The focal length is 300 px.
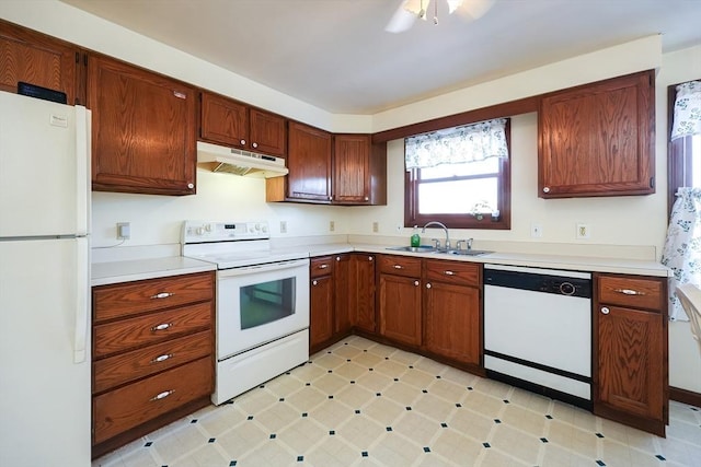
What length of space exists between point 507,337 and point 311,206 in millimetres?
2255

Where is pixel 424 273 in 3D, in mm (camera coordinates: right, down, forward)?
(635, 348, 2598)

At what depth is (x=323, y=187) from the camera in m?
3.12

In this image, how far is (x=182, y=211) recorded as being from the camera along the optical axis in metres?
2.33

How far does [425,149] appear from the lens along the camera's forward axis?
123 inches

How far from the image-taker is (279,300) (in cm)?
238

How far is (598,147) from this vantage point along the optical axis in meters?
2.06

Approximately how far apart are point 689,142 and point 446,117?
165 cm

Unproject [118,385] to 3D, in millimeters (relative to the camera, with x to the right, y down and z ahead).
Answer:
(-1212, 797, 1582)

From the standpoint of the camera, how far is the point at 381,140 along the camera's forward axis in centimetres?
326

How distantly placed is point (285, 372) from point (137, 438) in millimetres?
982

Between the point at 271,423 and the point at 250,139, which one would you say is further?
the point at 250,139

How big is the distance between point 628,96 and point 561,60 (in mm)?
513

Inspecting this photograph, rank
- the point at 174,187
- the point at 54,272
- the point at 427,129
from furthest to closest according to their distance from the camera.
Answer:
1. the point at 427,129
2. the point at 174,187
3. the point at 54,272

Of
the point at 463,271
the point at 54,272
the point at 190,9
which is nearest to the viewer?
the point at 54,272

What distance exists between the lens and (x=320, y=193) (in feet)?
10.1

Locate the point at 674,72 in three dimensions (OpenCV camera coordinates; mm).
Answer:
(2210, -1099, 2064)

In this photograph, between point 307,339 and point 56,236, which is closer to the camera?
point 56,236

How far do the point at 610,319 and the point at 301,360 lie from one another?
2.16 metres

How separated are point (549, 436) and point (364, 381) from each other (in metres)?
1.18

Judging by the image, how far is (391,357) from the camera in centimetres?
270

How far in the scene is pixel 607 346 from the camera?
1824 millimetres

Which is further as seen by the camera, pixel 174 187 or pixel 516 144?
pixel 516 144
